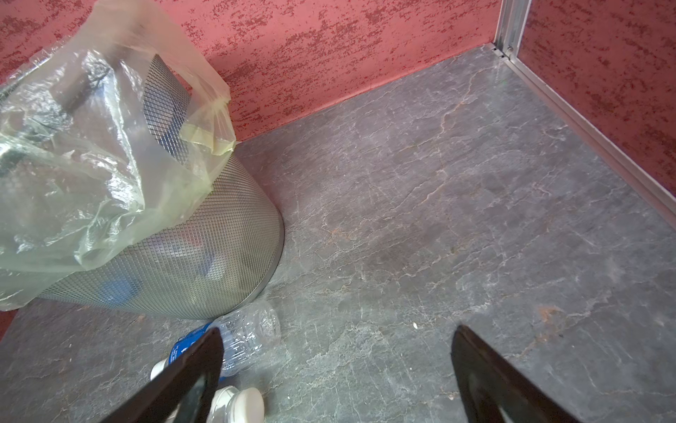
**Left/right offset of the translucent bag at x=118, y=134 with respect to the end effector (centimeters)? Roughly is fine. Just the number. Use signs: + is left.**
+13

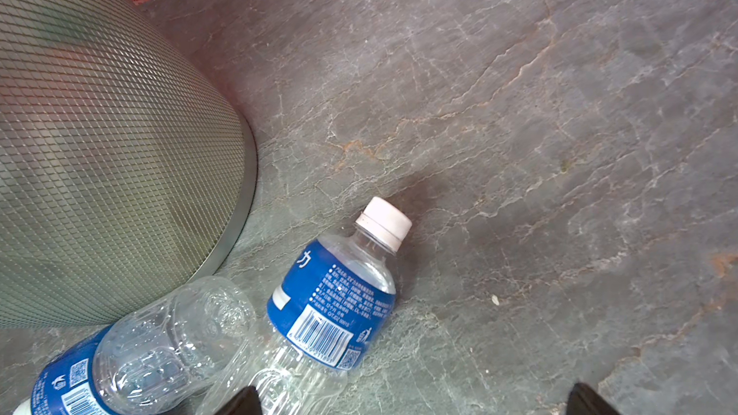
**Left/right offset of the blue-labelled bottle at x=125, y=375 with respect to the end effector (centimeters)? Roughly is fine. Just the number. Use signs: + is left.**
+17

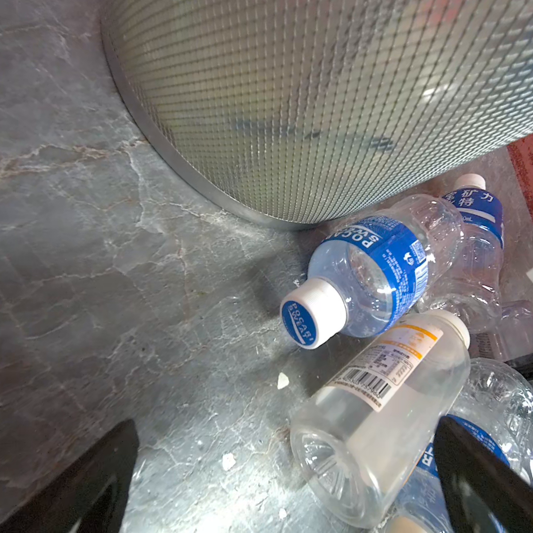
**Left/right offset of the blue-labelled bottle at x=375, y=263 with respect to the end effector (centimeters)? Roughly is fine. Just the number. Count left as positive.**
-5

